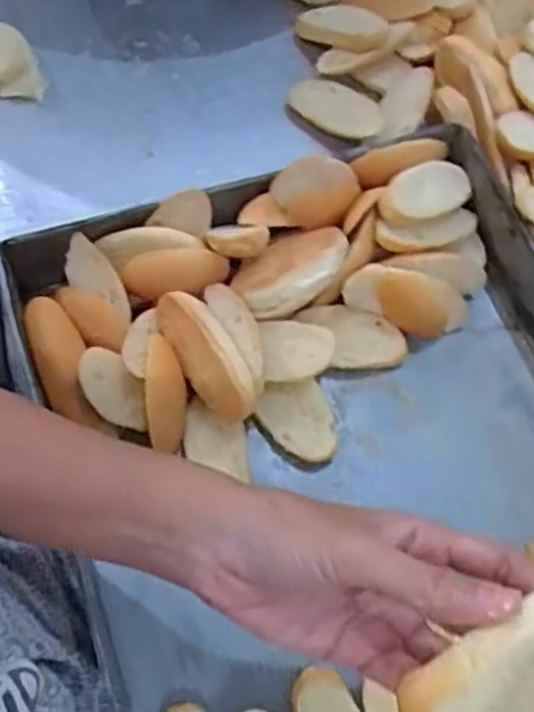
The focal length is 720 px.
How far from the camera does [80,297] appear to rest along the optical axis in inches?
19.54

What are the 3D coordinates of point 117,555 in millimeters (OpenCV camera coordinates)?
(-71, 93, 332)

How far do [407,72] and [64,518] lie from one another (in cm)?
48.6

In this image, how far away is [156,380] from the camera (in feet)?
1.568

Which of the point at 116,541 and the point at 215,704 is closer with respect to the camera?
the point at 116,541

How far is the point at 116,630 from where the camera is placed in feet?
1.488

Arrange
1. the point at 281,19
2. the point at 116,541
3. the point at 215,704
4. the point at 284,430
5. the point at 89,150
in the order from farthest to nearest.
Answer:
the point at 281,19, the point at 89,150, the point at 284,430, the point at 215,704, the point at 116,541

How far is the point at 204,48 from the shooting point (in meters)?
0.642

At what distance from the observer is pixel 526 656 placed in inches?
10.24

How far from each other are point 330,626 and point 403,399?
24.3 cm

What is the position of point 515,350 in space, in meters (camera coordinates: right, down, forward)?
(0.184, -0.004, 0.556)

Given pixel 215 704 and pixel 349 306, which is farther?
pixel 349 306

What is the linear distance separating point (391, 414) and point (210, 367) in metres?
0.140

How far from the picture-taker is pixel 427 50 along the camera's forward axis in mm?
631

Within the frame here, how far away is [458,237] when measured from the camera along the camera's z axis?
55.3 cm

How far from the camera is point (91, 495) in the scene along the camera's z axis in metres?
0.327

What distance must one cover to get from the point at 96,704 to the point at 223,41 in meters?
0.541

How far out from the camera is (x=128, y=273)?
0.500 metres

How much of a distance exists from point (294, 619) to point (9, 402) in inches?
6.86

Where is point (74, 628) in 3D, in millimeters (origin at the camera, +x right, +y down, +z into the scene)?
(-124, 174, 451)

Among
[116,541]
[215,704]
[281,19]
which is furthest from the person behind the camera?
[281,19]

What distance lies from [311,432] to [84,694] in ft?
0.719
